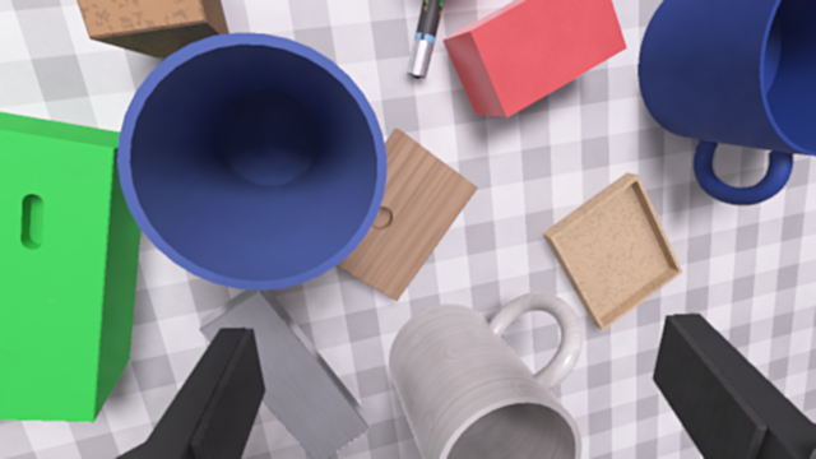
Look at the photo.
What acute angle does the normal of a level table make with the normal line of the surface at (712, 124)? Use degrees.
approximately 88°
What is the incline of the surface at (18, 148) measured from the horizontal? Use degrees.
approximately 0°
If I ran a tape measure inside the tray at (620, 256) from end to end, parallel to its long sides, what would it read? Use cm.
approximately 7 centimetres
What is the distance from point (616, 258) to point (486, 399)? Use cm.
approximately 15 centimetres
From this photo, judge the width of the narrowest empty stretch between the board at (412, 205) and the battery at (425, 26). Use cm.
approximately 3 centimetres
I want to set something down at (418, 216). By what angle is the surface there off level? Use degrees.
approximately 0°
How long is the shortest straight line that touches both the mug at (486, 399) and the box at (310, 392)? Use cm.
approximately 2 centimetres
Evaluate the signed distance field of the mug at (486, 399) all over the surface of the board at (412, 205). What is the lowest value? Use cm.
approximately 2 centimetres
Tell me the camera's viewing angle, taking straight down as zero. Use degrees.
approximately 20°
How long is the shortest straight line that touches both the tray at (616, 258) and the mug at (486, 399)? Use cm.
approximately 3 centimetres
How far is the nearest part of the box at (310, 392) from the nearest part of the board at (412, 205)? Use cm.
approximately 3 centimetres
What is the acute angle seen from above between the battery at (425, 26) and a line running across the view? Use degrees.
approximately 76°
